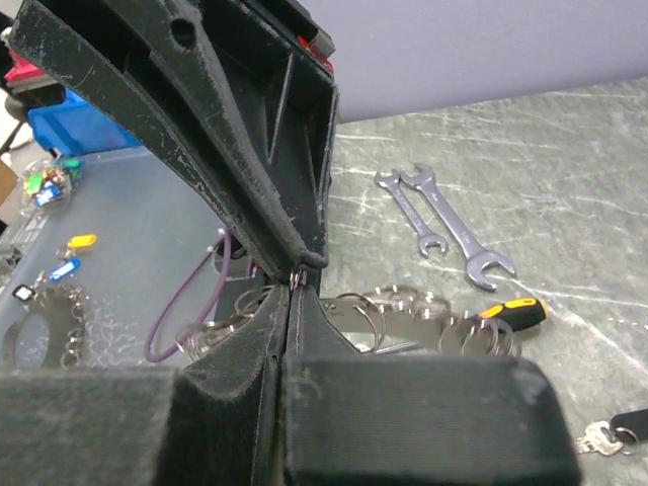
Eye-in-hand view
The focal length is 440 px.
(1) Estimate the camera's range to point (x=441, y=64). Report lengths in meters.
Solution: About 0.673 m
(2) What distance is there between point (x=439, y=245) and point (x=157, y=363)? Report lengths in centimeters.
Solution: About 35.9 cm
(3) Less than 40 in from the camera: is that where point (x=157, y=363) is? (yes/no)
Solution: Yes
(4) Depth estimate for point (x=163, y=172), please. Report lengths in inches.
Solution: About 30.0 in
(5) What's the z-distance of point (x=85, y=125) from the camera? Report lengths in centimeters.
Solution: About 80.8 cm
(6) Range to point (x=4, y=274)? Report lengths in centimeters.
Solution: About 67.8 cm
